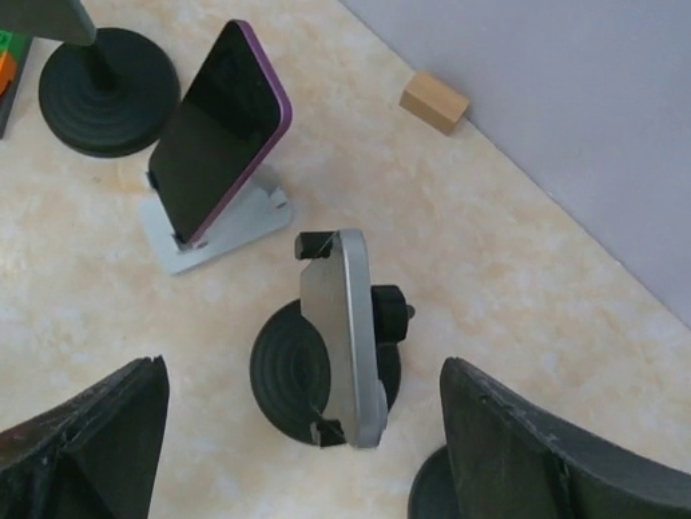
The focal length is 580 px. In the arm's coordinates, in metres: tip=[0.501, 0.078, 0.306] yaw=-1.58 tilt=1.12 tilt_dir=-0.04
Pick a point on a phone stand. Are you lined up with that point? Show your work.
Phone stand: pixel (360, 313)
Spot straight below the gripper: (277, 416)
Error right in the image ≈ 0.020 m
Error up in the image ≈ 0.021 m
Image right, in the arm's axes = (cos(yaw), sin(yaw)) = (cos(-1.58), sin(-1.58)) = (-0.009, -1.000)
Image up, in the arm's axes = (-sin(yaw), cos(yaw)) = (1.000, -0.009)
Move = error right * image right + error up * image up = 0.020 * (-0.009, -1.000) + 0.021 * (1.000, -0.009) = (0.021, -0.020) m
New position = tip + move = (0.501, 0.078) + (0.021, -0.020) = (0.522, 0.058) m
Distance to move = sqrt(0.021^2 + (-0.020)^2) = 0.029 m
Lined up (within 0.02 m)? 0.029 >= 0.02, so no
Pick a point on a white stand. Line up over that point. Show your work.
White stand: pixel (258, 213)
Spot straight below the gripper: (277, 416)
Error right in the image ≈ -0.018 m
Error up in the image ≈ 0.156 m
Image right, in the arm's axes = (cos(yaw), sin(yaw)) = (cos(-1.58), sin(-1.58)) = (-0.009, -1.000)
Image up, in the arm's axes = (-sin(yaw), cos(yaw)) = (1.000, -0.009)
Move = error right * image right + error up * image up = -0.018 * (-0.009, -1.000) + 0.156 * (1.000, -0.009) = (0.156, 0.017) m
New position = tip + move = (0.501, 0.078) + (0.156, 0.017) = (0.657, 0.095) m
Distance to move = sqrt(0.156^2 + 0.017^2) = 0.157 m
Lined up before moving (within 0.02 m)? 0.157 >= 0.02, so no
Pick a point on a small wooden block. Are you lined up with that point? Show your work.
Small wooden block: pixel (431, 100)
Spot straight below the gripper: (277, 416)
Error right in the image ≈ 0.119 m
Error up in the image ≈ 0.251 m
Image right, in the arm's axes = (cos(yaw), sin(yaw)) = (cos(-1.58), sin(-1.58)) = (-0.009, -1.000)
Image up, in the arm's axes = (-sin(yaw), cos(yaw)) = (1.000, -0.009)
Move = error right * image right + error up * image up = 0.119 * (-0.009, -1.000) + 0.251 * (1.000, -0.009) = (0.250, -0.121) m
New position = tip + move = (0.501, 0.078) + (0.250, -0.121) = (0.751, -0.043) m
Distance to move = sqrt(0.250^2 + (-0.121)^2) = 0.278 m
Lined up (within 0.02 m)? 0.278 >= 0.02, so no
